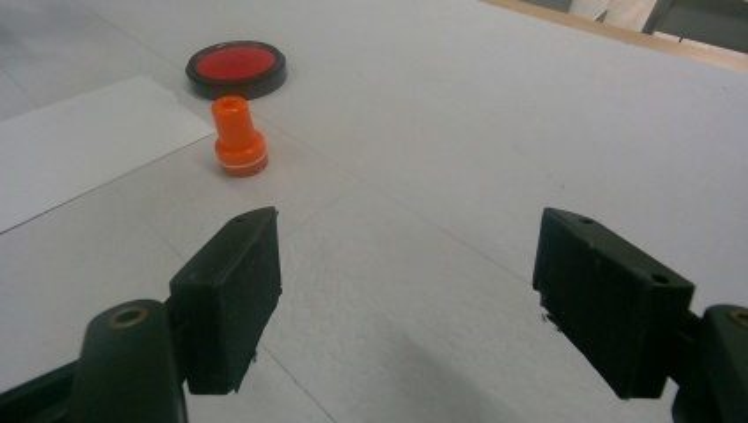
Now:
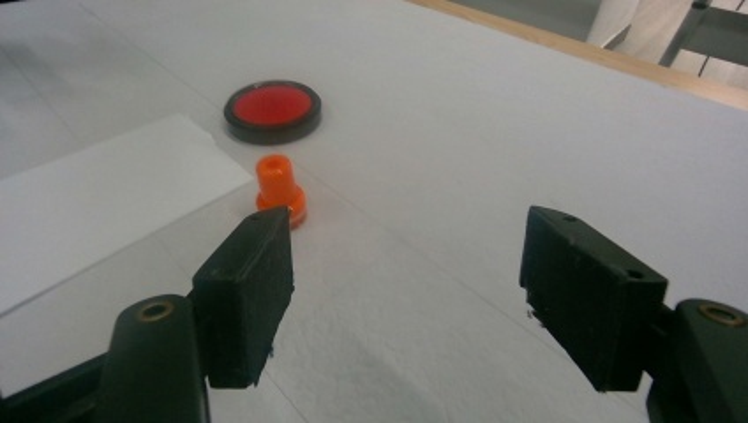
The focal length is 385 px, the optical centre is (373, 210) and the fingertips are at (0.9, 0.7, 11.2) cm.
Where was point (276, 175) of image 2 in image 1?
[231, 115]
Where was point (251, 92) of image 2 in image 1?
[214, 52]
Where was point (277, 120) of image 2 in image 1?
[240, 76]
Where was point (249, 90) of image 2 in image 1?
[212, 50]
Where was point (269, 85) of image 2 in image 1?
[232, 45]
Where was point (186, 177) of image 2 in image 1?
[146, 131]
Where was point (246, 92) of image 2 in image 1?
[208, 52]
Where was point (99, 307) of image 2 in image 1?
[51, 250]
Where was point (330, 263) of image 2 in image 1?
[290, 203]
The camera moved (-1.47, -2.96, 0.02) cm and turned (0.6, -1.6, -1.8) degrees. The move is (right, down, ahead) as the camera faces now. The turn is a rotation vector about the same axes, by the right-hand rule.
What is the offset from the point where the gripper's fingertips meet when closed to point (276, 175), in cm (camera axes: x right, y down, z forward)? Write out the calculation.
Same point in image 1: (231, 115)
Lens distortion: small
Without the rotation = (231, 115) rotated by (-0.6, 1.6, 1.8) degrees = (246, 116)
Parallax in y = 116 − 175 = -59 px
Pixels from centre = 116 − 210 = -94 px
Depth = (focal length × move down − pixels from centre × move ahead) / parallax = (385 × (-2.96) − (-94) × 0.02) / (-59) = (-1139.6 − (-1.88)) / (-59) = -1137.72 / (-59) = 19.3 cm
Right of the camera = (x − centre x) × depth / focal length = (276 − 373) × 19.3 / 385 = -4.9 cm
Down from the camera = (y − centre y) × depth / focal length = (175 − 210) × 19.3 / 385 = -1.8 cm
Offset = (right, down, depth) − fingertips = (-4.9, -1.8, 19.3) − (0.9, 0.7, 11.2) = (-5.8, -2.5, 8.1) cm
Between the fingers? no
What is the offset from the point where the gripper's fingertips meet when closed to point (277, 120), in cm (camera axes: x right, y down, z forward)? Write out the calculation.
Same point in image 1: (240, 76)
Lens distortion: small
Without the rotation = (240, 76) rotated by (-0.6, 1.6, 1.8) degrees = (257, 78)
Parallax in y = 78 − 120 = -42 px
Pixels from centre = 78 − 210 = -132 px
Depth = (focal length × move down − pixels from centre × move ahead) / parallax = (385 × (-2.96) − (-132) × 0.02) / (-42) = (-1139.6 − (-2.64)) / (-42) = -1136.96 / (-42) = 27.1 cm
Right of the camera = (x − centre x) × depth / focal length = (277 − 373) × 27.1 / 385 = -6.8 cm
Down from the camera = (y − centre y) × depth / focal length = (120 − 210) × 27.1 / 385 = -6.3 cm
Offset = (right, down, depth) − fingertips = (-6.8, -6.3, 27.1) − (0.9, 0.7, 11.2) = (-7.7, -7.0, 15.9) cm
Between the fingers? no
